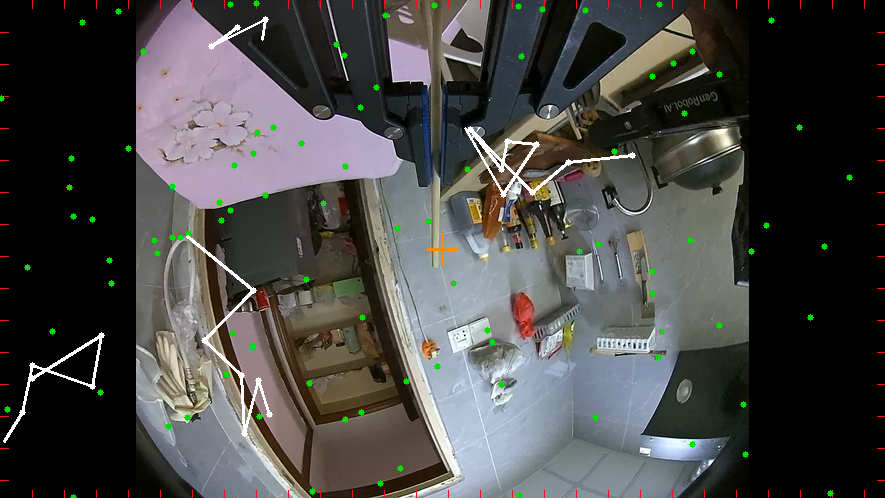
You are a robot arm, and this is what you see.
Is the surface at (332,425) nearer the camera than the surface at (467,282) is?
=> No
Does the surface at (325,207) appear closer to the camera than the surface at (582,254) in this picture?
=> No
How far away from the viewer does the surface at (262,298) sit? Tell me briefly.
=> Looks like 946mm.
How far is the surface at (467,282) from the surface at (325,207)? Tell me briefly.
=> I get 1191mm.
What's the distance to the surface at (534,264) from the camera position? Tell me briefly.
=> About 1012mm.
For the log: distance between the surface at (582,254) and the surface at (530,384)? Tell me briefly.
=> 630mm
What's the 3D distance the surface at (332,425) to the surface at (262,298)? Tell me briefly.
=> I get 1402mm.
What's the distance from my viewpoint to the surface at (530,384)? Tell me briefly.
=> It's 880mm away.
